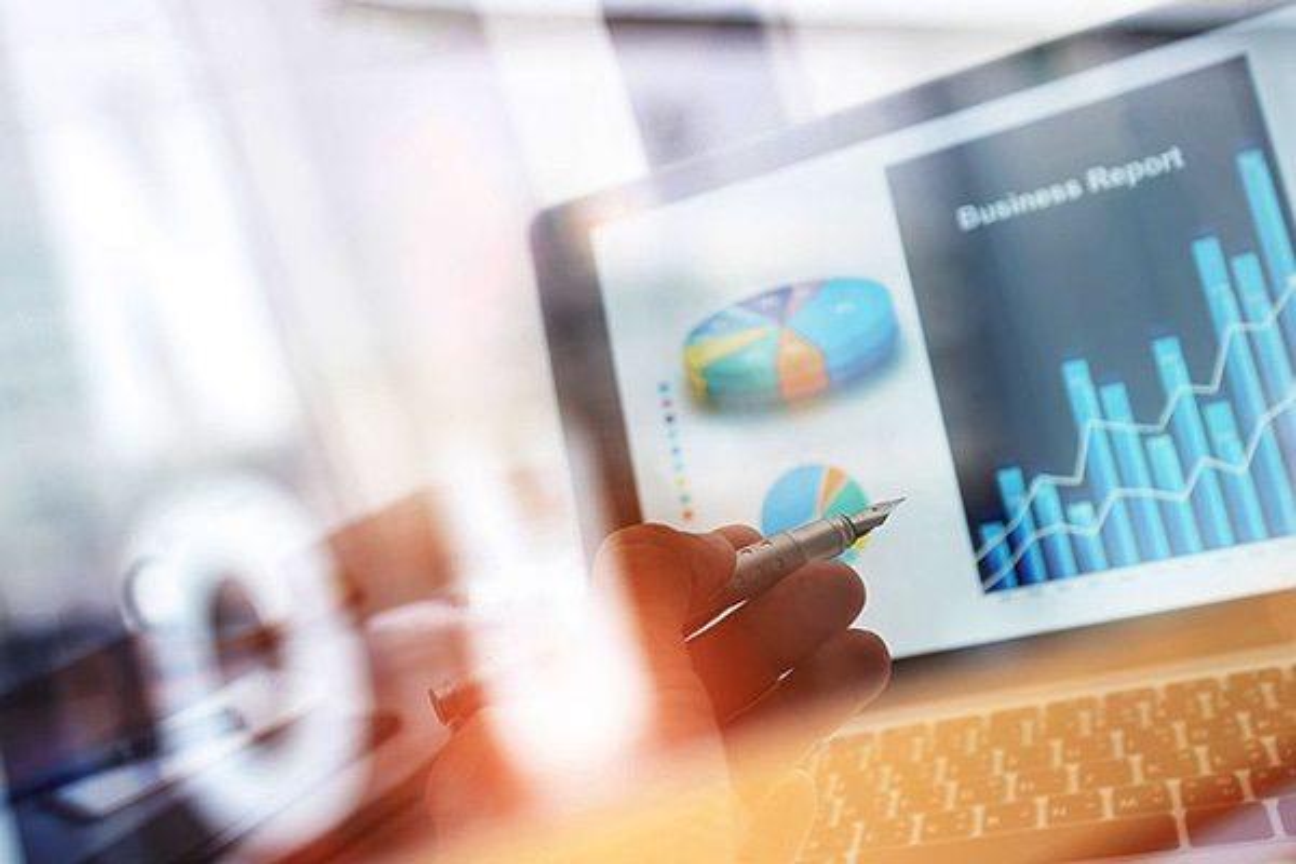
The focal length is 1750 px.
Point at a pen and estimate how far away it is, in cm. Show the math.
Location: (739, 586)
Opposite edges: (437, 716), (903, 500)
Apparent size = √((903 − 437)² + (716 − 500)²) = 514 px
Actual size ≈ 13.8 cm
Distance = focal length × actual size / apparent size = 1750 × 13.8 / 514 = 47.0 cm
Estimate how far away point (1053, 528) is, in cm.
57.4
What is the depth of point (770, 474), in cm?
61.7
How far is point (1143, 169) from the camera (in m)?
0.568
